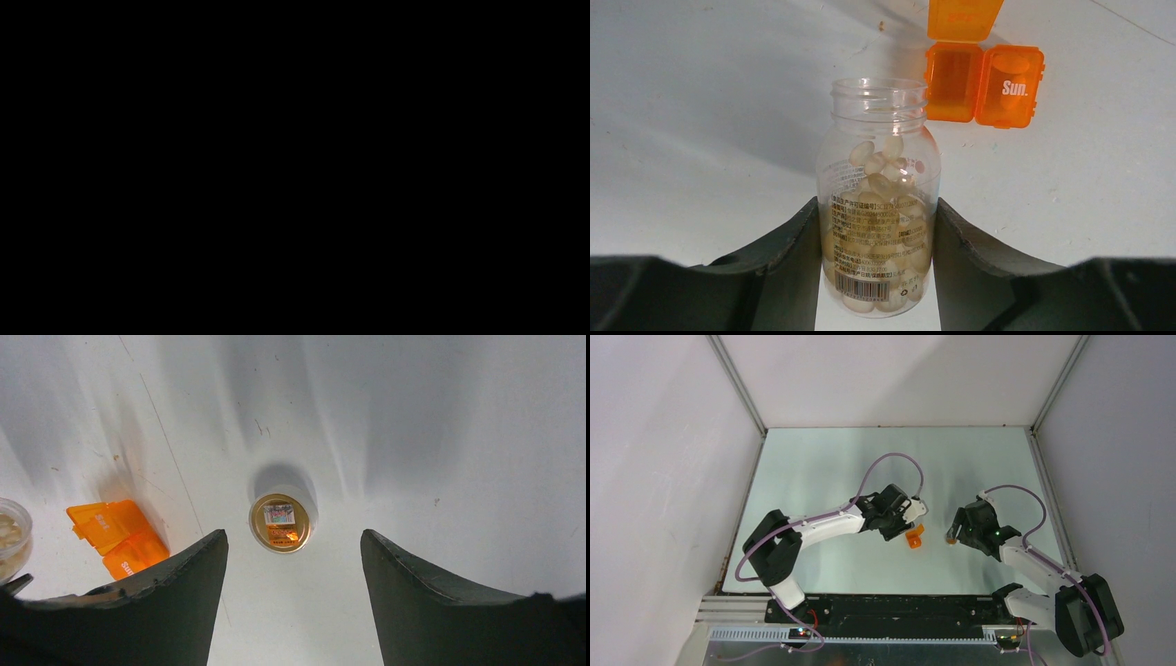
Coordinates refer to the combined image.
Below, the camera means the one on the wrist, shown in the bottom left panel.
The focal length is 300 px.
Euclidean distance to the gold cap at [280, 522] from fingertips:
0.023 meters
